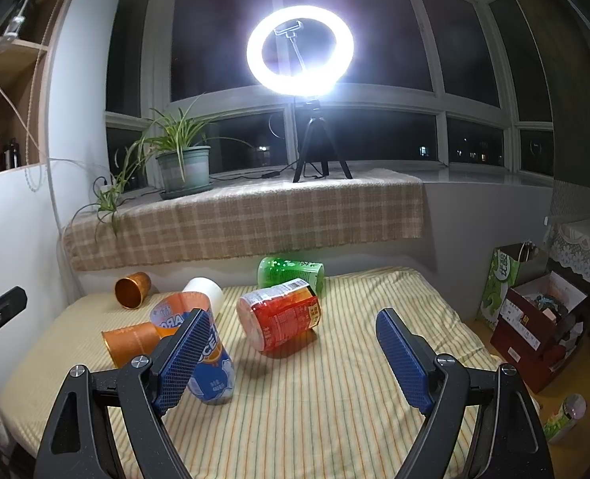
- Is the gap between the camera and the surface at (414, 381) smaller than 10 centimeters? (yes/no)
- yes
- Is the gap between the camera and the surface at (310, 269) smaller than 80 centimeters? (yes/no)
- yes
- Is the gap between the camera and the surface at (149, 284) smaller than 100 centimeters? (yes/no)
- yes
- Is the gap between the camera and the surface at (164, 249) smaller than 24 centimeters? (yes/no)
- no
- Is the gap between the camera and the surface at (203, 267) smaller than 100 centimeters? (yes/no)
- yes
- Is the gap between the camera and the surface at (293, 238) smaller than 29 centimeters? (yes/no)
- no
